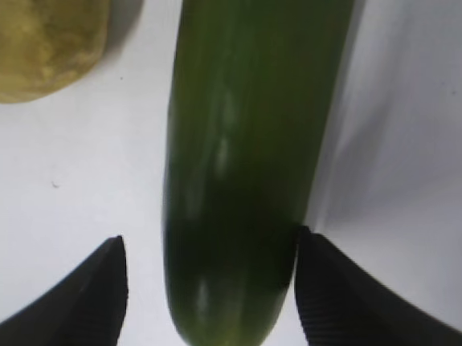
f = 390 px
Operator: Work out where to send the fingers, relative to themselves, to reach the pear near (30,39). (Unit: centimetres) Leave out the unit. Use signs: + is right and down and forward.
Robot: -5.1, -6.2, 2.2
